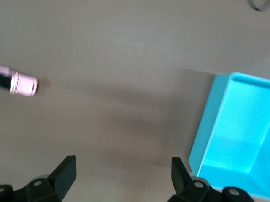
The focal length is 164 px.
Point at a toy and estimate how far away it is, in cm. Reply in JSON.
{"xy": [23, 85], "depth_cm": 46.5}
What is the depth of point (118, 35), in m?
0.462
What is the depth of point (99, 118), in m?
0.515
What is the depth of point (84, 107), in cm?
50.8
